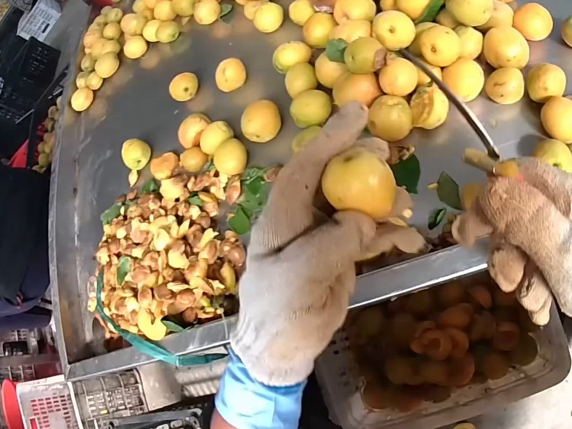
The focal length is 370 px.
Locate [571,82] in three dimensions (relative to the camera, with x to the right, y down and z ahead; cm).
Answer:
(32.6, -17.7, 32.3)

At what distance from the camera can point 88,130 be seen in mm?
725

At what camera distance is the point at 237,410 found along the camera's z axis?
0.721 ft

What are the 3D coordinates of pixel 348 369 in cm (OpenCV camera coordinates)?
(10.1, 26.3, 57.9)

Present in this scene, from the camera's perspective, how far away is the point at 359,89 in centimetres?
38.4

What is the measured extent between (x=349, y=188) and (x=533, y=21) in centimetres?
34.9

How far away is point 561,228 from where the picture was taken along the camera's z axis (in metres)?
0.141

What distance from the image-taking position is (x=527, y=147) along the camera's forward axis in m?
0.344

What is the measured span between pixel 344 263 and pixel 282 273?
36mm

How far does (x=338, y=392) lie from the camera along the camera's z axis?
507 mm

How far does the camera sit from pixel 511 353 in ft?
1.523

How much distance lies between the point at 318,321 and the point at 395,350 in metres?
0.400

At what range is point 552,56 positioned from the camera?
34.3 cm

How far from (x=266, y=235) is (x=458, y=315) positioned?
42.6 cm

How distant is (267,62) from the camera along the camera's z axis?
0.531 m

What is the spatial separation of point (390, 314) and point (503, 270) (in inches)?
17.12

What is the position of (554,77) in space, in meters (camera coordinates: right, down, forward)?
(0.271, -0.161, 0.296)
